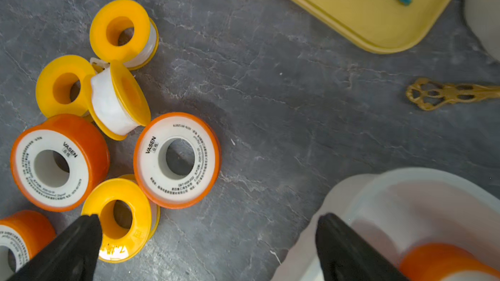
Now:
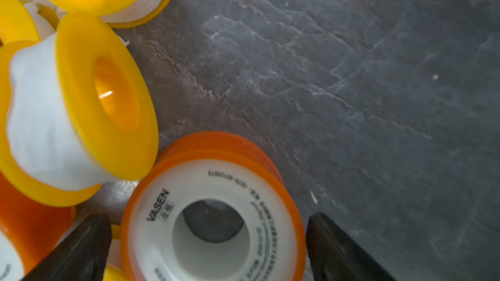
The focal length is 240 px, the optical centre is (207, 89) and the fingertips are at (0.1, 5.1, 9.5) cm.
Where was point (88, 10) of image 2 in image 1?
[118, 59]
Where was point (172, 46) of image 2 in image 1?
[156, 75]
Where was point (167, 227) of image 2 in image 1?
[155, 155]
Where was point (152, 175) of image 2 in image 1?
[147, 130]
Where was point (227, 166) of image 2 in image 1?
[181, 120]
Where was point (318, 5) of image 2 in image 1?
[222, 48]
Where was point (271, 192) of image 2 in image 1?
[202, 130]
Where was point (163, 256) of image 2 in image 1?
[154, 170]
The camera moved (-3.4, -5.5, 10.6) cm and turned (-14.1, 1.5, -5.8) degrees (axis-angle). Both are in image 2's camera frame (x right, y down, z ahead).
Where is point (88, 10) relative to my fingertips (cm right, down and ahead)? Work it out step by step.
Same point in image 1: (118, 59)
Lens distortion: small, but non-square pixels can throw off triangulation
Estimated depth ≈ 9.1 cm
Right of the camera ≈ -4.6 cm
Down from the camera ≈ -2.8 cm
From the fingertips = (right, down, depth) − fingertips = (-4.6, -2.8, 9.1) − (0.1, 5.1, 9.5) = (-4.7, -7.9, -0.4) cm
Would closing now pinch that exact spot? no
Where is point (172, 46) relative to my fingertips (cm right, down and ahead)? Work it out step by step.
Same point in image 1: (156, 75)
Lens distortion: small
Corrected for the turn = (156, 75) rotated by (14.1, -1.5, 5.8) degrees = (152, 8)
Shift in y = 8 − 46 = -38 px
Pixels from centre = 8 − 89 = -81 px
Depth = (focal length × move down − pixels from centre × move ahead) ÷ shift = (240 × (-5.5) − (-81) × 10.6) ÷ (-38) = (-1320 − (-858.6)) ÷ (-38) = -461.4 ÷ (-38) = 12.1 cm
Right of the camera ≈ -1.8 cm
Down from the camera ≈ -2.0 cm
From the fingertips = (right, down, depth) − fingertips = (-1.8, -2.0, 12.1) − (0.1, 5.1, 9.5) = (-1.9, -7.1, 2.6) cm
Would closing now pinch that exact spot? no
